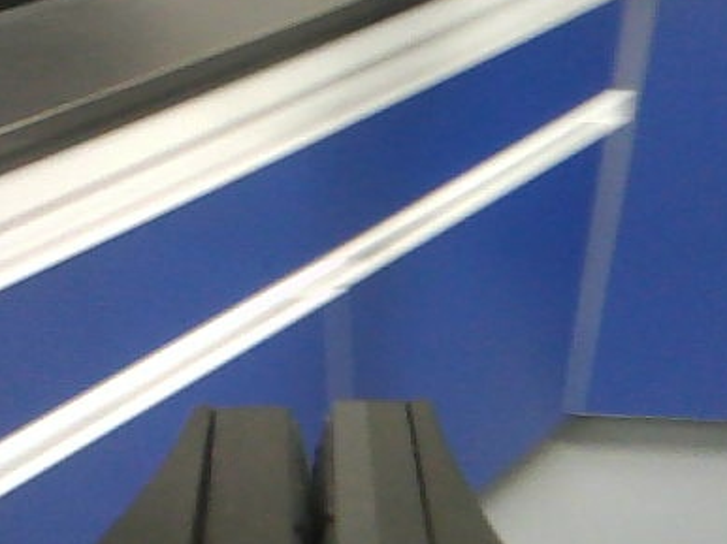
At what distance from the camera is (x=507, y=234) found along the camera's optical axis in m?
0.90

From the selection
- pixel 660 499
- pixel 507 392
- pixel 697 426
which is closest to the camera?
pixel 507 392

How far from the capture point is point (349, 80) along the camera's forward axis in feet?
2.10

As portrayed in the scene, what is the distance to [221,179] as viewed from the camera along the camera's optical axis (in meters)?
0.59

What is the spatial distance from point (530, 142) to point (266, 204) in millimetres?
318

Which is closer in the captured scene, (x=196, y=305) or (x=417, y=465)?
(x=417, y=465)

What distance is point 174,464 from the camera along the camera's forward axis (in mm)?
105

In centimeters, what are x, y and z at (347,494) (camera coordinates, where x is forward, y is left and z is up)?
(10.0, 0.2, -2.4)

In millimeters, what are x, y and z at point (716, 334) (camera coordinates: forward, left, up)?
(1130, -416, -73)

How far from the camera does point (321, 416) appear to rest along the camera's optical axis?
807 millimetres

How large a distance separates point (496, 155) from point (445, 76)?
0.415 ft

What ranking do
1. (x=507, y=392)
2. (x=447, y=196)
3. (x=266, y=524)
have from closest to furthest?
(x=266, y=524) < (x=447, y=196) < (x=507, y=392)

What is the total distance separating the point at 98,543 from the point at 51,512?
580mm

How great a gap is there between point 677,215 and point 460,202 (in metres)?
0.33

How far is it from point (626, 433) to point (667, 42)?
1.991 feet

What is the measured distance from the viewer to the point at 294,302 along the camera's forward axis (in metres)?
0.71

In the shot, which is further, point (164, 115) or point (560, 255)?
point (560, 255)

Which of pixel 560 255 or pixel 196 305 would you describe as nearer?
pixel 196 305

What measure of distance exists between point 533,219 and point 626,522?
0.48m

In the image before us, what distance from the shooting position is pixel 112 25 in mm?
547

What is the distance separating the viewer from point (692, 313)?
1.11m

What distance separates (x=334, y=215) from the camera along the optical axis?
0.70m

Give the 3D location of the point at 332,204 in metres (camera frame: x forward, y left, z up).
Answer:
(0.690, 0.023, 0.050)
